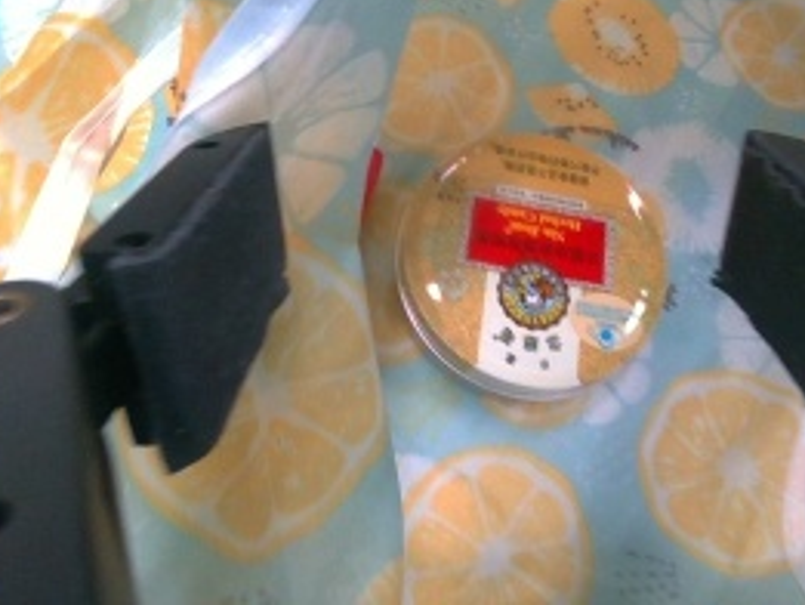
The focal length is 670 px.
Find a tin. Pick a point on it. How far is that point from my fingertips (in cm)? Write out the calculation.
Where the fingertips would meet: pixel (488, 205), depth ≈ 10.8 cm
Tin: pixel (532, 270), depth ≈ 16.9 cm
Ahead = object depth - fingertip depth = 16.9 - 10.8 = 6.1 cm
Right of the fingertips ≈ 1.4 cm
Down from the fingertips ≈ 1.4 cm
Total distance = √(ahead² + right² + down²) = √(6.1² + 1.4² + 1.4²) = 6.4 cm
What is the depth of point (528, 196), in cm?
17.7
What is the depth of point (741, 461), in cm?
18.1
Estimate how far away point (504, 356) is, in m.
0.16
